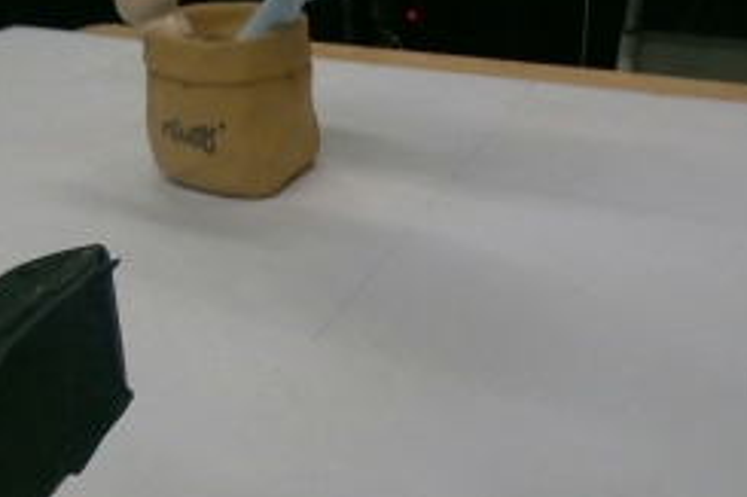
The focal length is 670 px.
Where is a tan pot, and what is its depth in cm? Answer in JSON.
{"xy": [230, 89], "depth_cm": 29.1}
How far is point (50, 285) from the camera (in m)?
0.076
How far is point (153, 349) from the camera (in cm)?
23.1
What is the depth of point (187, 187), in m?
0.334
